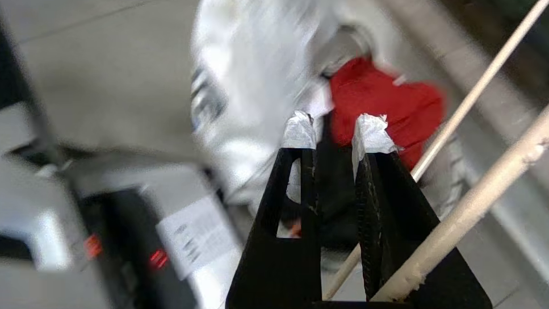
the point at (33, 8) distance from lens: 1089 millimetres
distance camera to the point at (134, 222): 637 millimetres
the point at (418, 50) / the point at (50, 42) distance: 978 millimetres
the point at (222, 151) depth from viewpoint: 401 millimetres
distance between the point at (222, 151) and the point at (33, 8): 1024 millimetres
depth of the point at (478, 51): 758 millimetres
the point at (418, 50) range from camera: 813 millimetres
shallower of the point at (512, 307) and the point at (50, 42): the point at (512, 307)
